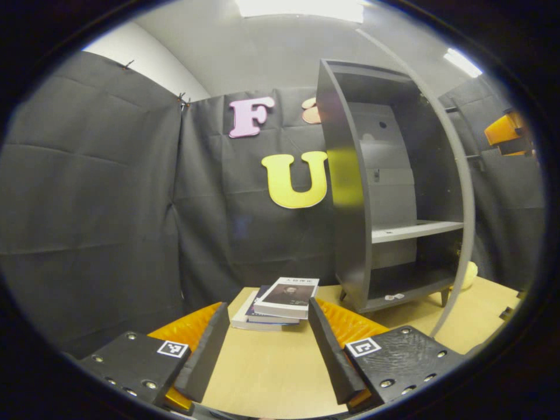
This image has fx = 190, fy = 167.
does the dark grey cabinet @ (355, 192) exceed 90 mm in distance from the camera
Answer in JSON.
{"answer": true}
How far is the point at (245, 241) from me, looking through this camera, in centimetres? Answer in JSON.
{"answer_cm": 39.2}
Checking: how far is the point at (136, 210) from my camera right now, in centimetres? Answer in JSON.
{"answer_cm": 29.2}
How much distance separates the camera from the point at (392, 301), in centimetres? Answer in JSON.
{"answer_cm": 16.7}
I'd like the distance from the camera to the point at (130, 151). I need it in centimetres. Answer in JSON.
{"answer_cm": 28.6}
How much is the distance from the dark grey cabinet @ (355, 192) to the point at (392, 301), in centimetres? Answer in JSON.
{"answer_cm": 15.4}
